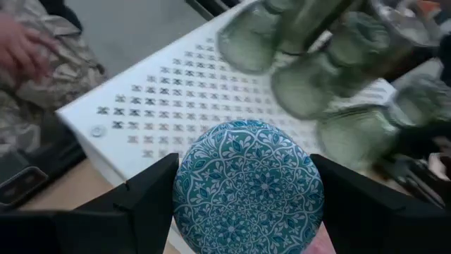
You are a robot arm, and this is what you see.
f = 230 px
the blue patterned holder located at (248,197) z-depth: 8 cm
